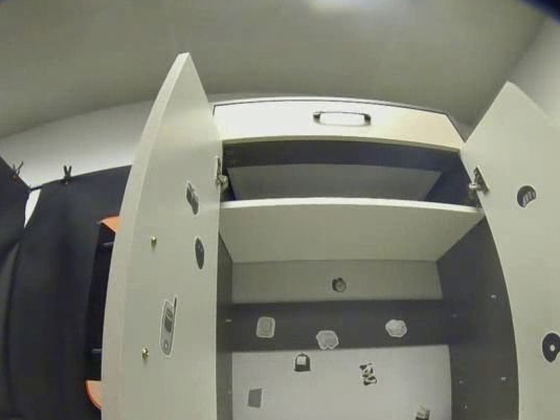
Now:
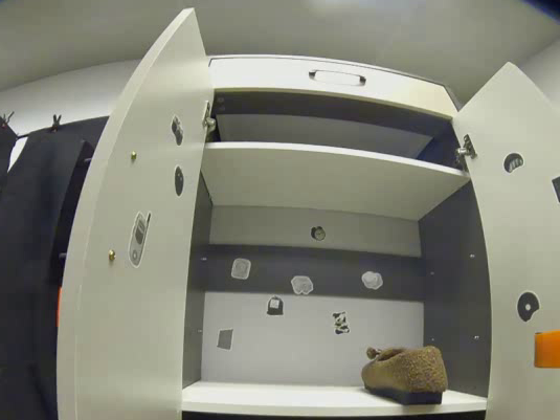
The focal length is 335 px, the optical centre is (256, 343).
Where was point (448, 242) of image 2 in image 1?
[468, 282]
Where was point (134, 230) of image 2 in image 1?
[163, 320]
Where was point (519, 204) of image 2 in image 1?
[536, 241]
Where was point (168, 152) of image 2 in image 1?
[185, 225]
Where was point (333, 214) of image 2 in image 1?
[351, 263]
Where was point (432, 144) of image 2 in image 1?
[442, 179]
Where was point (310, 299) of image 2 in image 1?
[336, 352]
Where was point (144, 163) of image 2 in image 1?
[165, 246]
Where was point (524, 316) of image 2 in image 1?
[549, 357]
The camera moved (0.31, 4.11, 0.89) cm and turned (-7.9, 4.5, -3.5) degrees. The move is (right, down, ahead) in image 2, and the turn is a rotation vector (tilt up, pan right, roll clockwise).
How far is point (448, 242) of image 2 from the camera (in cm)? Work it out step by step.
In image 1: (468, 282)
Lens distortion: too large to triangulate
Depth by eye ≈ 61.5 cm
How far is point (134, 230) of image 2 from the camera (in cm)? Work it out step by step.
In image 1: (163, 320)
Lens distortion: too large to triangulate
Depth by eye ≈ 26.9 cm
